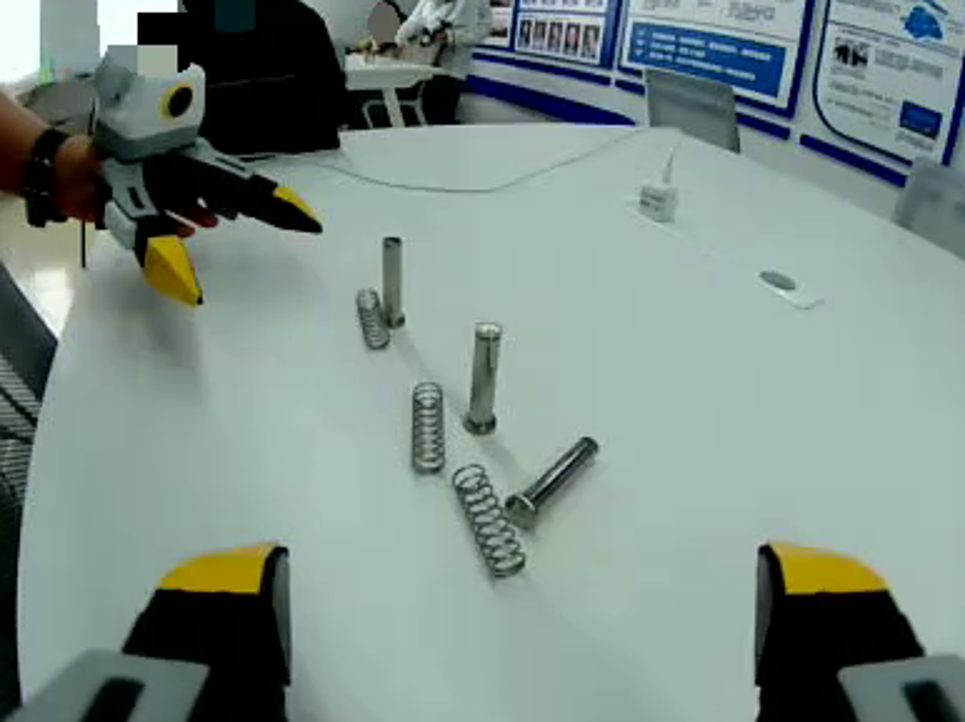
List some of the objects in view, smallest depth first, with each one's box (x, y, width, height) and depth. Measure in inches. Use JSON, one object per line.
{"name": "metal spring", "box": [452, 465, 73, 112], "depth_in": 7.6}
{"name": "metal bolt", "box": [502, 437, 98, 93], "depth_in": 8.2}
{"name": "metal bolt", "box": [462, 322, 40, 113], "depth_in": 9.9}
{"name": "metal spring", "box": [410, 382, 35, 93], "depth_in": 10.0}
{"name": "metal spring", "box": [355, 290, 35, 60], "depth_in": 12.2}
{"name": "gray mesh chair", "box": [645, 70, 95, 82], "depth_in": 65.1}
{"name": "gray mesh chair", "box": [360, 82, 68, 48], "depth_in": 88.5}

